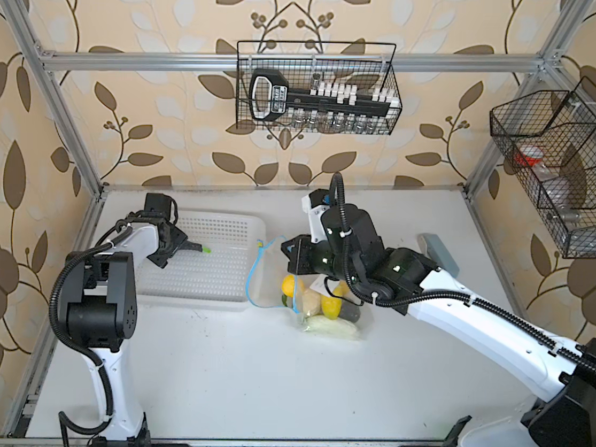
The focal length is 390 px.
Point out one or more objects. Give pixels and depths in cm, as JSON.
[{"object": "clear zip top bag", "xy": [323, 307], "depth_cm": 88.9}, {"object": "white garlic toy", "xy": [311, 304], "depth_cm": 89.4}, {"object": "white radish toy", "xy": [341, 329], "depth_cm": 89.2}, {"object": "grey blue box", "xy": [432, 247], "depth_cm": 102.4}]
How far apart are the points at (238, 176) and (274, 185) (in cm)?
12.2
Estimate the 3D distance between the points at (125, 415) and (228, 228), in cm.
53.1
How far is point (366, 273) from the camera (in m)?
0.57
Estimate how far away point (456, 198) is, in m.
1.22
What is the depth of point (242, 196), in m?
1.22
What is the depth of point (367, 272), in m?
0.57
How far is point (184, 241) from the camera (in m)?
0.96
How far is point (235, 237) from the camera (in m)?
1.06
